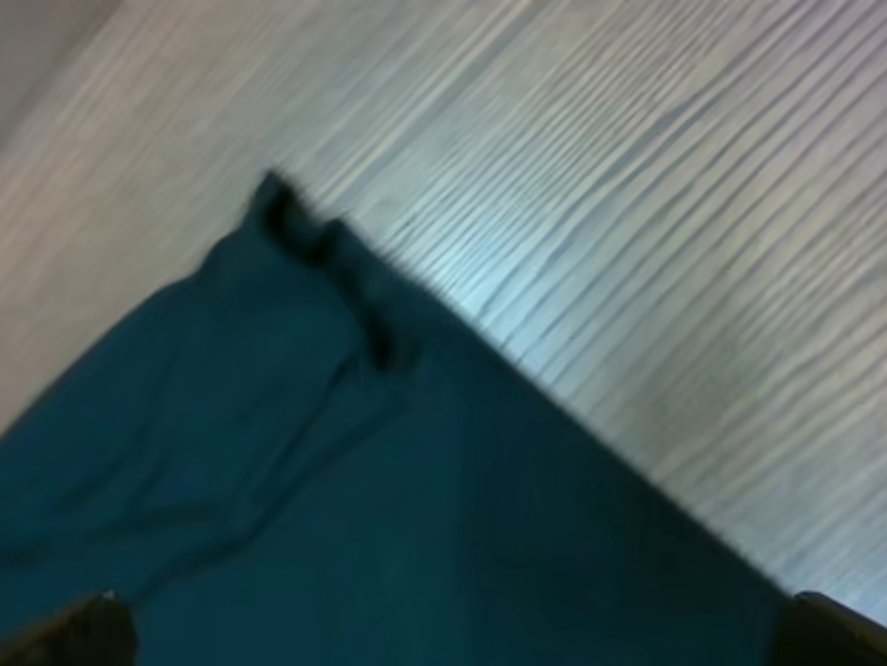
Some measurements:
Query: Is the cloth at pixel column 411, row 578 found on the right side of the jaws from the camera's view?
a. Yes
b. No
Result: b. No
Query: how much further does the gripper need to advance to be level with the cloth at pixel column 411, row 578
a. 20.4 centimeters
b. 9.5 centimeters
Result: a. 20.4 centimeters
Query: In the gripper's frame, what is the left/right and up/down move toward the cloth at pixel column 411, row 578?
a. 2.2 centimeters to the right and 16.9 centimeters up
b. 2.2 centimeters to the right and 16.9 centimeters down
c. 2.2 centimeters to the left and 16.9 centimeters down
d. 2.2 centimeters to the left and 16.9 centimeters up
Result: c. 2.2 centimeters to the left and 16.9 centimeters down
